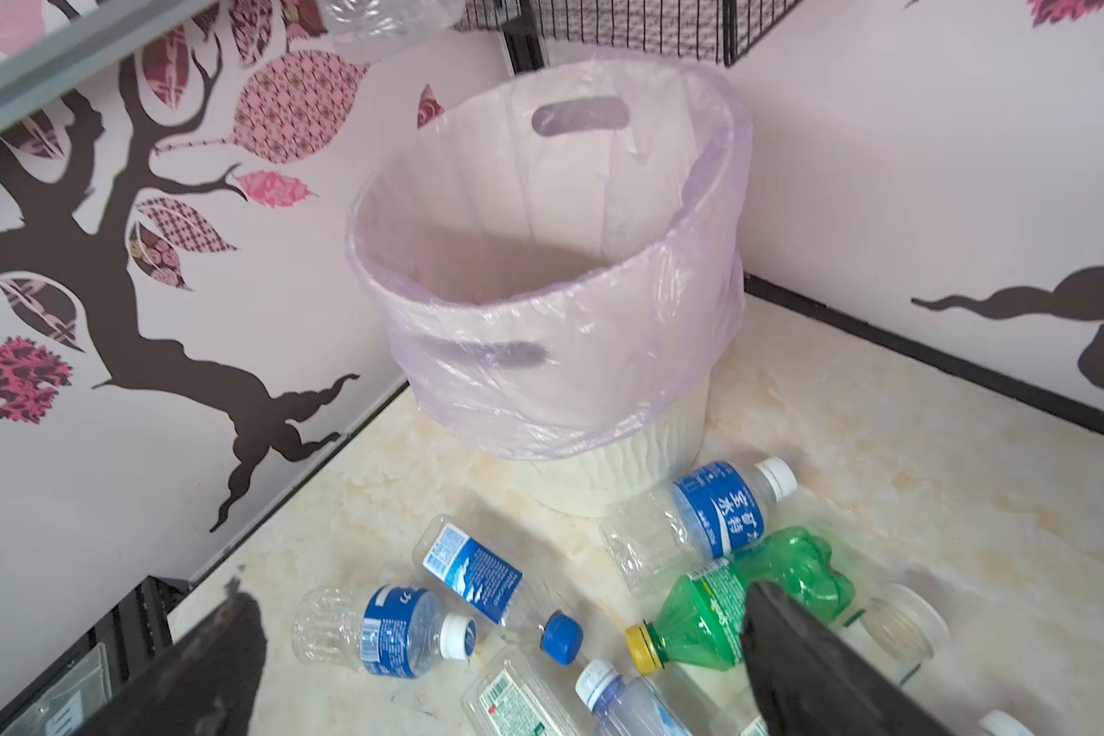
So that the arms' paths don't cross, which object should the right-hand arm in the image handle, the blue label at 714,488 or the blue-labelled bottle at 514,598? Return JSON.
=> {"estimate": "the blue label"}
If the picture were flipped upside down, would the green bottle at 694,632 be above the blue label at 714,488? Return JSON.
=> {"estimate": "yes"}
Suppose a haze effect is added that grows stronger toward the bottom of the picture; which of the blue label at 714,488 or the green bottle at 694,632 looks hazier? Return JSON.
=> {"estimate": "the green bottle"}
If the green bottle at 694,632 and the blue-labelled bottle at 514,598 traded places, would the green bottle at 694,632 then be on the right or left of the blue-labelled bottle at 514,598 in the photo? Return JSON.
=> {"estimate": "left"}
